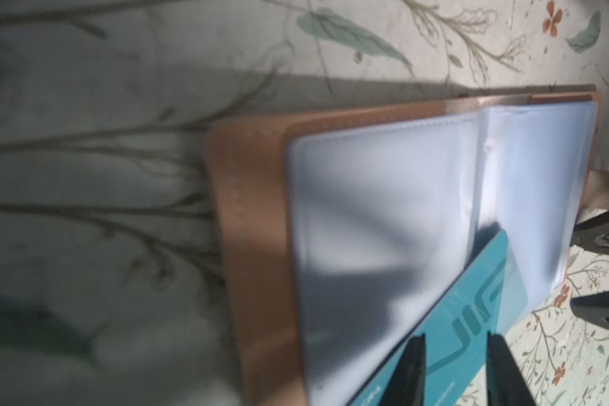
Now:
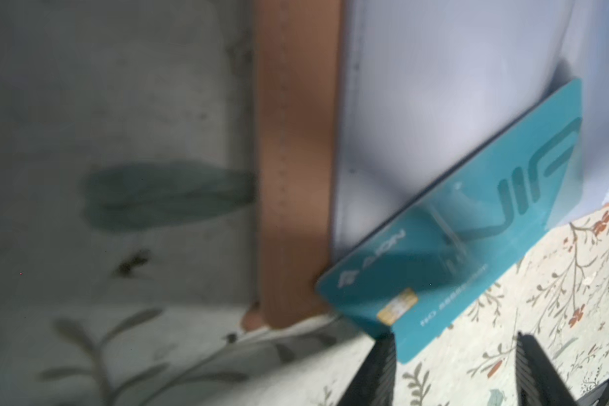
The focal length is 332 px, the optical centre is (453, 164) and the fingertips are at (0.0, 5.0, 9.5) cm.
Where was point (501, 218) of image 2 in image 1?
[459, 344]
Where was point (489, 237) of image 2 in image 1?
[451, 362]
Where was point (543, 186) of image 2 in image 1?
[490, 308]
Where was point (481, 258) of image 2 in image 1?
[447, 380]
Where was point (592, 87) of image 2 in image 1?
[514, 224]
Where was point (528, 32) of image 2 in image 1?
[443, 234]
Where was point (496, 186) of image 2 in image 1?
[450, 325]
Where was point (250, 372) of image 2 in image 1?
out of view
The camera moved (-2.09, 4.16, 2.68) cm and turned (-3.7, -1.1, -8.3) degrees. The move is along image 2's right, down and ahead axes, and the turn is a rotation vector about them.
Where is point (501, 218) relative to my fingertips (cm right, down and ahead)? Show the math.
Match in image 1: (459, 344)
Lens distortion: small, but non-square pixels can throw off triangulation
Estimated depth: about 9.8 cm
Right of the camera = (x - centre x) * depth / focal length = (501 - 453) * 9.8 / 332 = 1.4 cm
Down from the camera = (y - centre y) * depth / focal length = (218 - 164) * 9.8 / 332 = 1.6 cm
Offset = (right, down, depth) - fingertips = (1.4, 1.6, 9.8) - (0.0, 5.0, 9.5) = (1.4, -3.4, 0.3) cm
Would the fingertips close on that exact spot? no
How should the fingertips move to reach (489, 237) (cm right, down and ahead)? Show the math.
Match in image 1: (451, 362)
Lens distortion: small, but non-square pixels can throw off triangulation
Estimated depth: about 9.8 cm
Right of the camera: about 1.1 cm
Down from the camera: about 2.0 cm
Offset = (right, down, depth) - fingertips = (1.1, 2.0, 9.8) - (0.0, 5.0, 9.5) = (1.1, -3.0, 0.3) cm
Would the fingertips close on that exact spot? no
